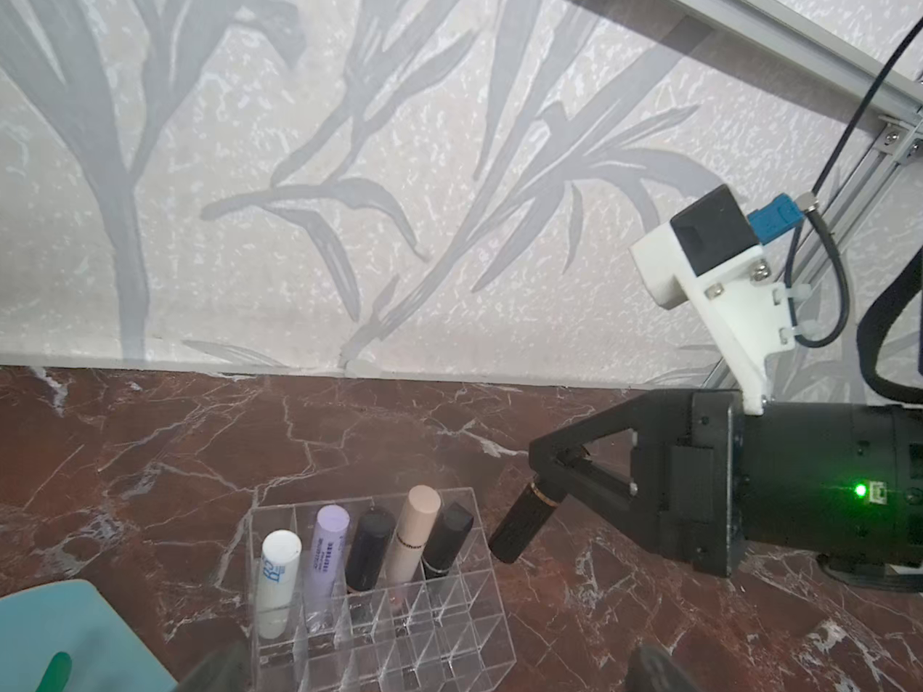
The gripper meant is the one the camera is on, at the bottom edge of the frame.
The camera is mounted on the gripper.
[request] For the organizer at (380,656), what's the left/right correction for the gripper? (in cm)
[reply] Close to 3.2 cm left.
[request] Forward distance along the tool axis, fingertips to the organizer at (380,656)? (in cm)
[reply] Roughly 13.8 cm.
